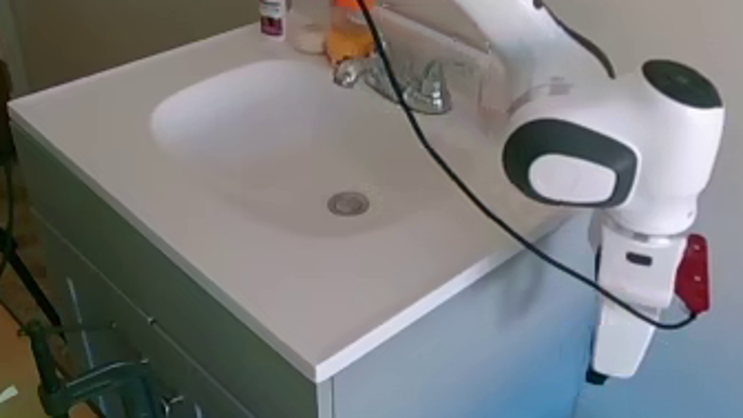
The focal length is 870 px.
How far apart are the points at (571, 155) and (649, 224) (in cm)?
10.5
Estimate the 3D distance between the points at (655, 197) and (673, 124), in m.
0.070
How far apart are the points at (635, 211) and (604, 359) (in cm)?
13.1
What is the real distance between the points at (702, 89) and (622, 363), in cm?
24.2
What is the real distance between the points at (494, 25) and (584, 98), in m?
0.113
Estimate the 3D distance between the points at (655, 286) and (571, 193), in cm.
10.5
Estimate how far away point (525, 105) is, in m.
0.710
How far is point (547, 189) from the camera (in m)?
0.698
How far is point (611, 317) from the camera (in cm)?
72.6
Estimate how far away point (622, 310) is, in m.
0.724
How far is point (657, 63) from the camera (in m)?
0.685
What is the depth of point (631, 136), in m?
0.681
